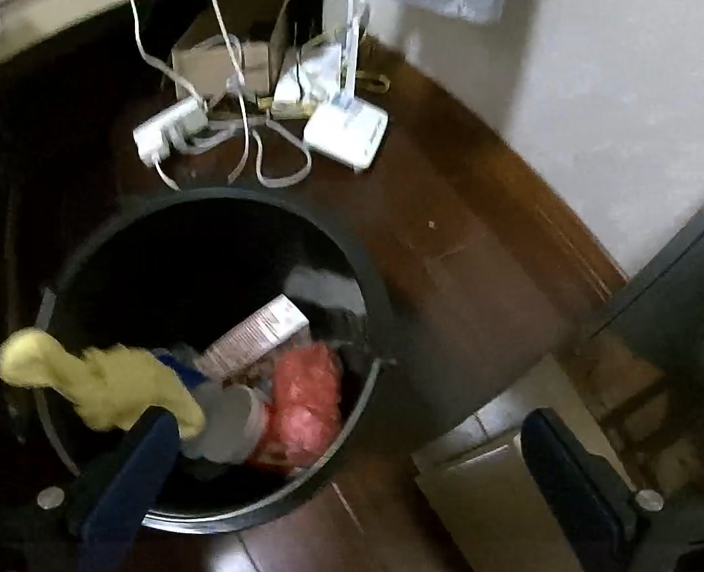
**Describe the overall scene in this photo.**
A round black bin holding assorted rubbish stands on a dark, shiny floor, with something yellow and soft hanging at its left side. Behind it are white cables, a white power strip, a white device with an antenna and a cardboard box. A pale wall with a wooden baseboard is at the upper right, and dark gripper fingers show at the bottom.

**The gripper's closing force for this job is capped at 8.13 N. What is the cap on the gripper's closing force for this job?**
The closing force is capped at 8.13 N.

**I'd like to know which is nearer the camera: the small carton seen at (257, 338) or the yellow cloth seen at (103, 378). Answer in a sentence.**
The yellow cloth is nearer the lens.

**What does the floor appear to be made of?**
The floor appears to be made of dark, polished wood.

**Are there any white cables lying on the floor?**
Yes, there are.

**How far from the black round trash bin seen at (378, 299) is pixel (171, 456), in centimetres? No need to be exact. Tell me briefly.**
Best guess: 17 centimetres.

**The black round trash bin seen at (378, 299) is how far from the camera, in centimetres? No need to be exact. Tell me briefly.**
Somewhere near 25 centimetres.

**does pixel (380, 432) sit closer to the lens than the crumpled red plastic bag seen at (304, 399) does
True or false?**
false

